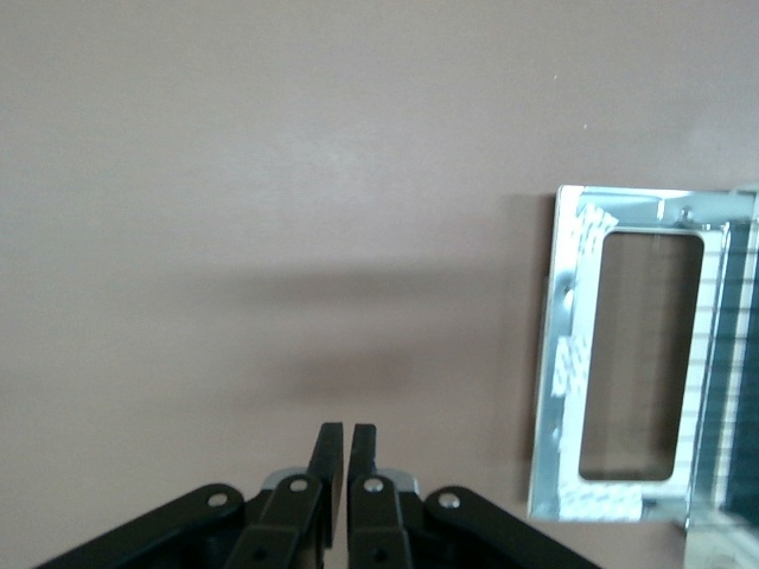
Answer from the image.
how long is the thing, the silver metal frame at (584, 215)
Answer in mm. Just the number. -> 288
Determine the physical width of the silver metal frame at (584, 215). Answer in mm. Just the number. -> 145
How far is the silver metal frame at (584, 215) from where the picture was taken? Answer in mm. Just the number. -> 368
